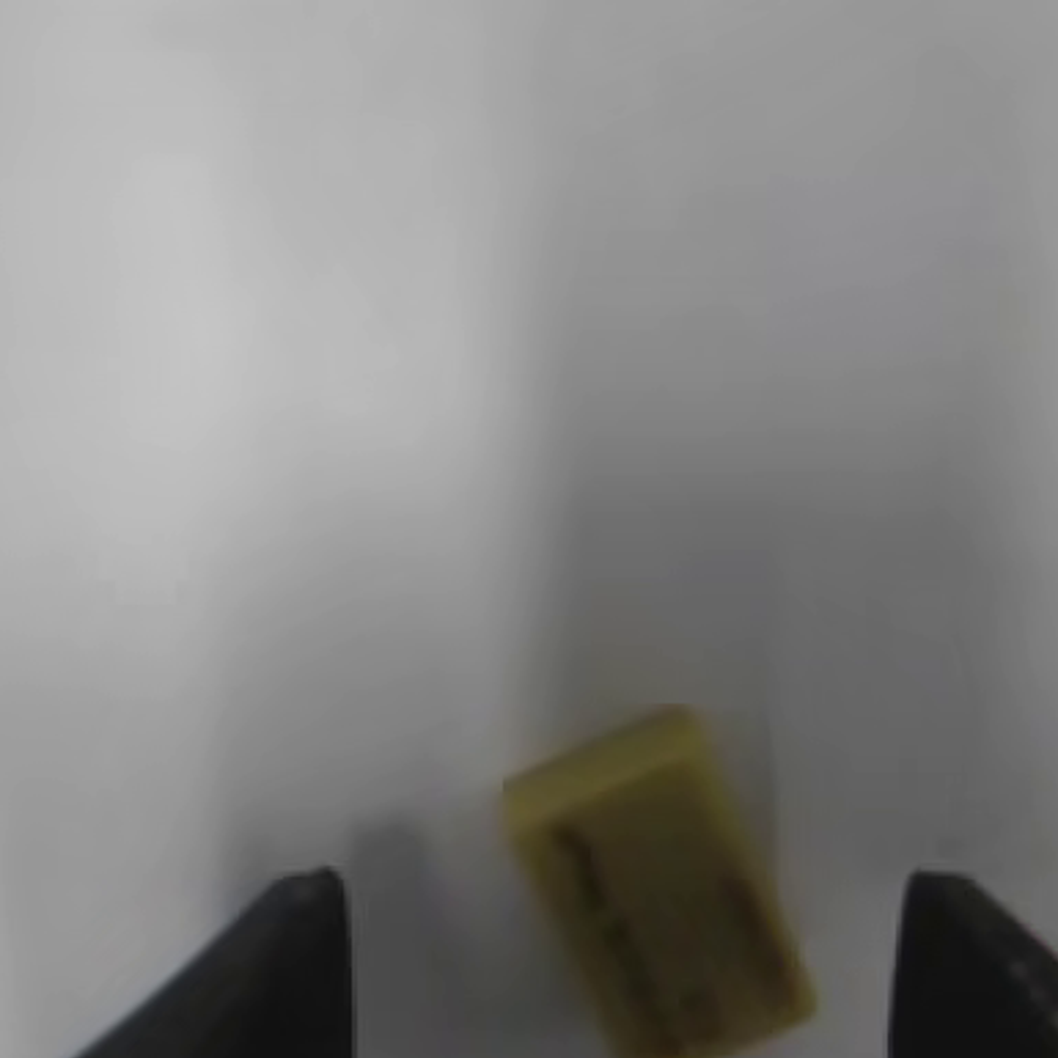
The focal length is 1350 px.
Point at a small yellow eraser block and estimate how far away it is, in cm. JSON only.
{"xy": [630, 839], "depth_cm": 12.8}
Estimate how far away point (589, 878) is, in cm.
12.8
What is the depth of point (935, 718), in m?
0.14
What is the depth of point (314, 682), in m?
0.14
